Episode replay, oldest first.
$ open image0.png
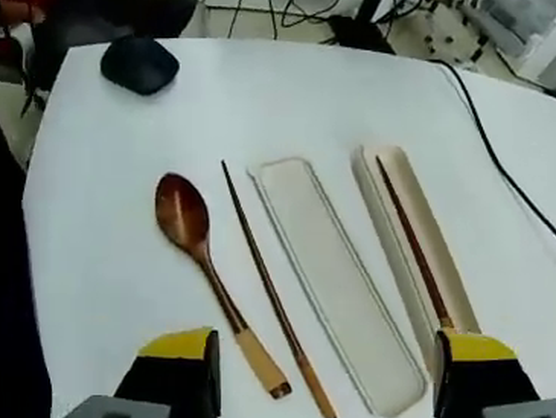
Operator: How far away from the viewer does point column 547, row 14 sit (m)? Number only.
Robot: 1.395
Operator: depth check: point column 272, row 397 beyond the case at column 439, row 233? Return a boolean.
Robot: False
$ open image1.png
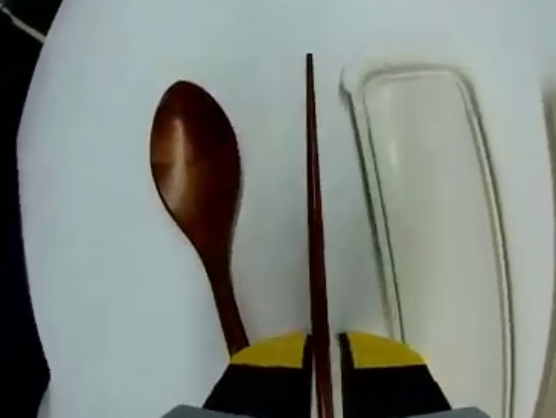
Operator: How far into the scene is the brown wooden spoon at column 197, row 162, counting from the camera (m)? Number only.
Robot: 0.125
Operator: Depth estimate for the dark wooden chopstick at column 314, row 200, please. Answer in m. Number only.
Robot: 0.128
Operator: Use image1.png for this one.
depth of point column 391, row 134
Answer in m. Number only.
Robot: 0.124
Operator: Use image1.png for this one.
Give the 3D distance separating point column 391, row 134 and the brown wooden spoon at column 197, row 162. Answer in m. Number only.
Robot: 0.079
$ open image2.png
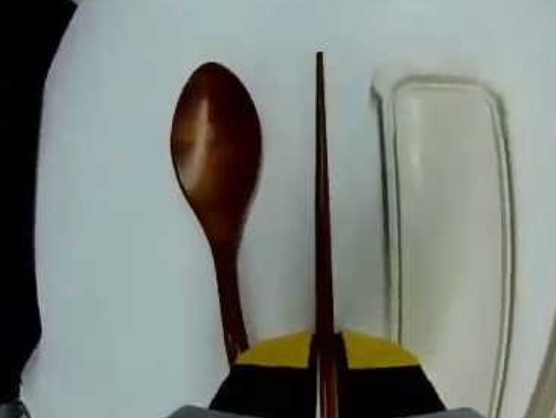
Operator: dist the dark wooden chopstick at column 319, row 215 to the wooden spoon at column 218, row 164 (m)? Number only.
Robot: 0.045
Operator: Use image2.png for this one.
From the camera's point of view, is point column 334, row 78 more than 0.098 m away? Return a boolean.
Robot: True
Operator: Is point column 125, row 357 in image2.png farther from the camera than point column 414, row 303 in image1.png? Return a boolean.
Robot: True
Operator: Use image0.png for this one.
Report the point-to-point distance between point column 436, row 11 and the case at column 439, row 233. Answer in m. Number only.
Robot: 2.758
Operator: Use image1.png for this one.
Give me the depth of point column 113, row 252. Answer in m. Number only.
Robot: 0.142
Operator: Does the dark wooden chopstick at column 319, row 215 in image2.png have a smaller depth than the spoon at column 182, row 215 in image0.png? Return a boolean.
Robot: True
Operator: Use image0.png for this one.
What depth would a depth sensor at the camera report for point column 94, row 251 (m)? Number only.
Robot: 0.220
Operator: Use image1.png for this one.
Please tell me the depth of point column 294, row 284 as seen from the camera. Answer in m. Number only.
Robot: 0.127
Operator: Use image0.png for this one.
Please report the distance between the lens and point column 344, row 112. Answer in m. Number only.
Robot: 0.348
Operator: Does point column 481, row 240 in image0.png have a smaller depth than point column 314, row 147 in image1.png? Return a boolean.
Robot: False
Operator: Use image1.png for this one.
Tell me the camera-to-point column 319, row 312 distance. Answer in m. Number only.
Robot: 0.122
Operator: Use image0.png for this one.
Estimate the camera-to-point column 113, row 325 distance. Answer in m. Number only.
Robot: 0.199
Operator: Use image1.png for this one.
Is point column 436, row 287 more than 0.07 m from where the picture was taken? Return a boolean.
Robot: True
